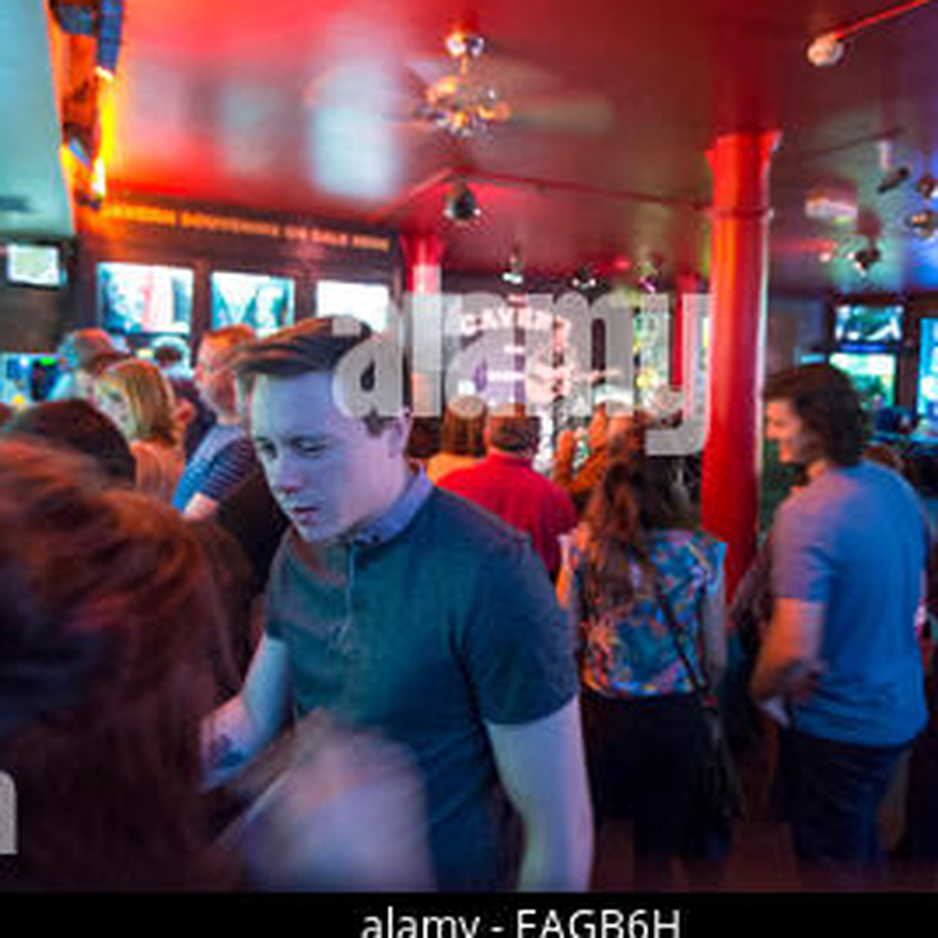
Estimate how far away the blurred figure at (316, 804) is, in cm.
75.0
